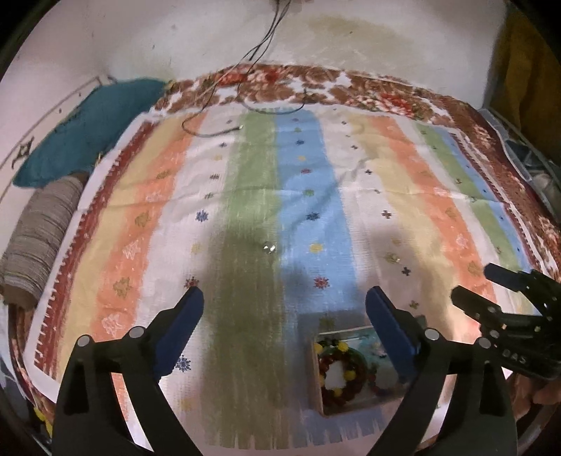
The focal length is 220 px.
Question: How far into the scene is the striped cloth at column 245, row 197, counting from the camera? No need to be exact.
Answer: 15 inches.

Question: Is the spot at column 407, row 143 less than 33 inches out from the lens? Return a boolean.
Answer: True

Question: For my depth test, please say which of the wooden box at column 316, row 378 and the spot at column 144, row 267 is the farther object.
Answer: The spot at column 144, row 267.

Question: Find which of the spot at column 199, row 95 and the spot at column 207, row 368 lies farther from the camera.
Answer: The spot at column 199, row 95.

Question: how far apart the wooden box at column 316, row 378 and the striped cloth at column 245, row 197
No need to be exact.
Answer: 12 inches.

